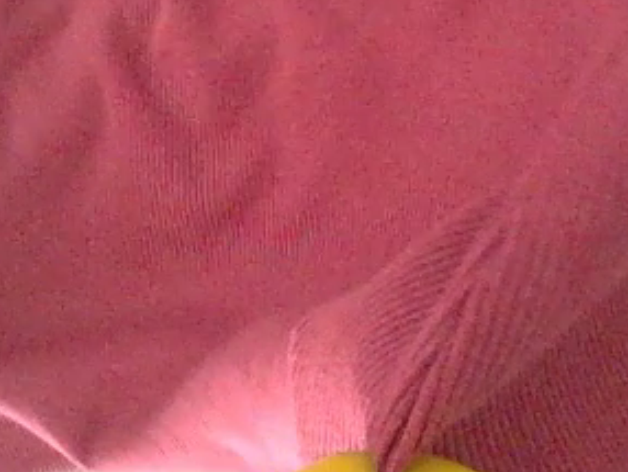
Along the depth axis, point (113, 218) lies beyond point (602, 363) by 11 centimeters.
Along the depth axis, point (172, 306) lies beyond point (457, 34) by 5 centimeters.
Along the depth axis, point (16, 192) lies beyond point (220, 433) by 4 centimeters.
The image puts point (71, 347) at a depth of 25 centimeters.
The real-world distance between point (113, 218) and point (172, 306) is approximately 3 centimeters.
